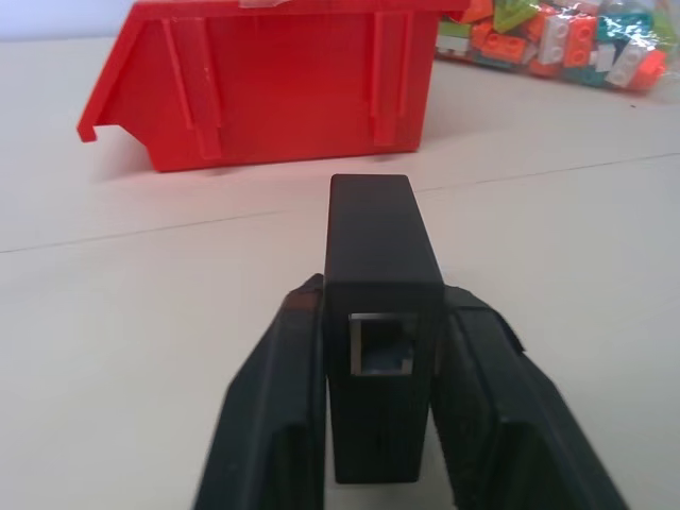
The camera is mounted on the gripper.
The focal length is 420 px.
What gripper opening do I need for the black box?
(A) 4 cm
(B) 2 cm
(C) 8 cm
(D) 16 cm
(B) 2 cm
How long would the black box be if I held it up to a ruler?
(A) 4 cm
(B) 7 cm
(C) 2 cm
(B) 7 cm
